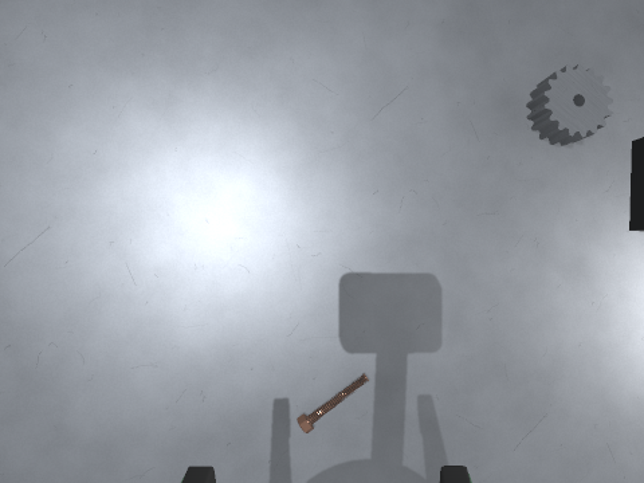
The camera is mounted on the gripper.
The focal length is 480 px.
Prompt: The gear right of the gripper? (Y/N)
Response: Y.

Prompt: Should the TCP slide left or right to align with point (533, 479)?
Response: Right.

Prompt: Which side of the fingers is point (450, 447) on, and how far over? Use centimetres. A rough figure will do.
Response: Right by 5 centimetres.

Prompt: where's point (36, 102) from the tool tip, lateral vertical and depth
Use centimetres. A rough figure will do.
Response: Left by 14 centimetres, up by 8 centimetres, forward by 13 centimetres.

Prompt: image from the wrist: is it up or down to get on the gear
Response: Up.

Prompt: How far do the arm's fingertips sit from the bolt? Use centimetres. A rough figure will do.
Response: ~11 centimetres.

